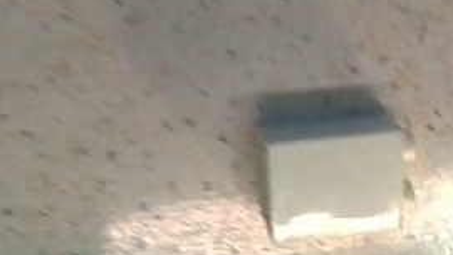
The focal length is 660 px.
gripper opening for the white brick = 3.9 centimeters
